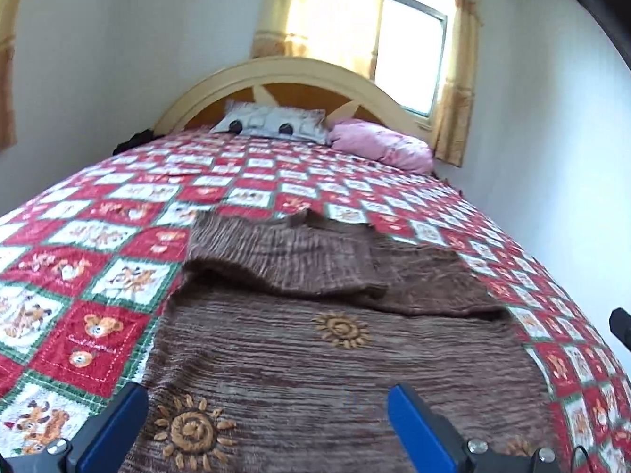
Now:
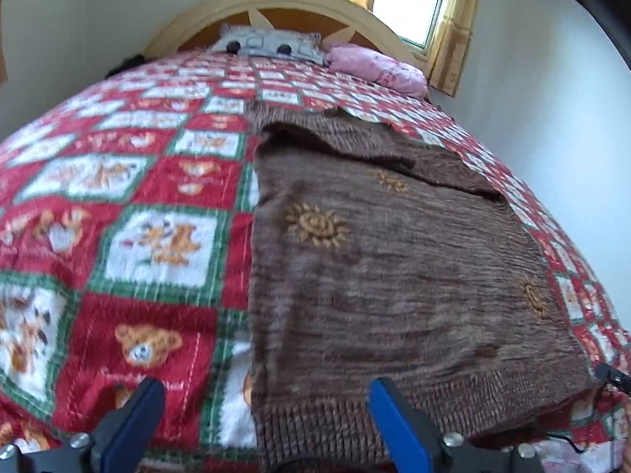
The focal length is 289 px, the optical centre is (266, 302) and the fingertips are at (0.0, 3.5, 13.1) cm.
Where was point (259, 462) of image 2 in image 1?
out of view
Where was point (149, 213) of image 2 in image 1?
[37, 388]
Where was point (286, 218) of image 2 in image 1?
[155, 422]
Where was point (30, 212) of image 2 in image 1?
out of view
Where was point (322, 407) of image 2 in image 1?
out of view
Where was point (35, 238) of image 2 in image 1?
out of view
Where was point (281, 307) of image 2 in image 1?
out of view
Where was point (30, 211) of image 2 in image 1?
out of view
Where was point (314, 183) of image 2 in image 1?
[219, 355]
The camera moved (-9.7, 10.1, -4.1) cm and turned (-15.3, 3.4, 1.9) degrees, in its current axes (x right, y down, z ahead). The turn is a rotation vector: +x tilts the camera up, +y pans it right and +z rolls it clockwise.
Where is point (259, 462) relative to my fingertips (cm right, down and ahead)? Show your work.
Same point in image 1: out of view, so can't triangulate
Depth ~ 13.6 cm
Right of the camera ~ -0.3 cm
Down from the camera ~ 8.5 cm
From the fingertips = (right, down, depth) - fingertips = (-0.3, 8.5, 13.6) - (0.0, 3.5, 13.1) = (-0.3, 5.0, 0.5) cm
Would closing now pinch that exact spot? no
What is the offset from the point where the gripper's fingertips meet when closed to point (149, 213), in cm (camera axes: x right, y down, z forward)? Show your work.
Same point in image 1: (37, 388)
Lens distortion: too large to triangulate
Depth ~ 21.2 cm
Right of the camera ~ -9.4 cm
Down from the camera ~ -7.1 cm
From the fingertips = (right, down, depth) - fingertips = (-9.4, -7.1, 21.2) - (0.0, 3.5, 13.1) = (-9.4, -10.6, 8.1) cm
Would closing now pinch that exact spot? no
